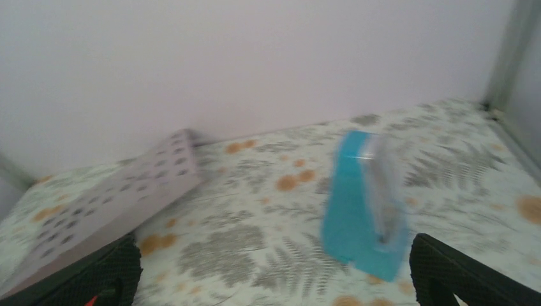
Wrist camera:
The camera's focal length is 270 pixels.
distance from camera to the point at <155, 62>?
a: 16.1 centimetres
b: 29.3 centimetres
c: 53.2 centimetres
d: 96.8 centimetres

c: 53.2 centimetres

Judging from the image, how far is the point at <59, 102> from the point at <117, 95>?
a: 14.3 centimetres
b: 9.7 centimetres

a: 14.3 centimetres

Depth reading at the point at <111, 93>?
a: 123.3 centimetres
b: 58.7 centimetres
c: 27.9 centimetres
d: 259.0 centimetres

b: 58.7 centimetres

